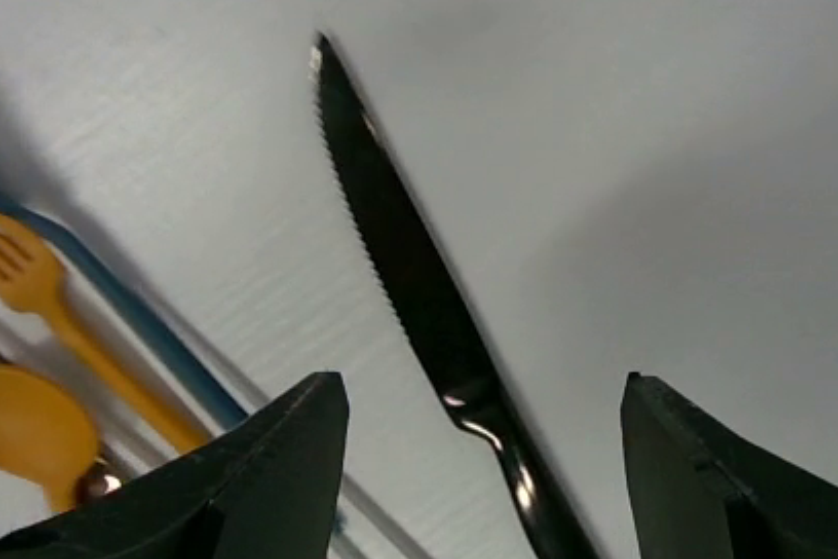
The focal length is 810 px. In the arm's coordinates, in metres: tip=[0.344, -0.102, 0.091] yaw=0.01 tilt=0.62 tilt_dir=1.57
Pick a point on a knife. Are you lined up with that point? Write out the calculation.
Knife: at (426, 296)
Where the gripper would land if lowered straight down: (484, 280)
Gap right in the image ≈ -0.017 m
Gap up in the image ≈ -0.005 m
Image right, in the arm's axes = (cos(yaw), sin(yaw)) = (cos(0.01), sin(0.01)) = (1.000, 0.010)
Image up, in the arm's axes = (-sin(yaw), cos(yaw)) = (-0.010, 1.000)
Move = gap right × image right + gap up × image up = -0.017 × (1.000, 0.010) + (-0.005) × (-0.010, 1.000) = (-0.017, -0.005) m
Target = tip + move = (0.344, -0.102) + (-0.017, -0.005) = (0.327, -0.107) m
Length of the move = √((-0.017)² + (-0.005)²) = 0.018 m
Lined up (within 0.02 m)? 0.018 < 0.02, so yes
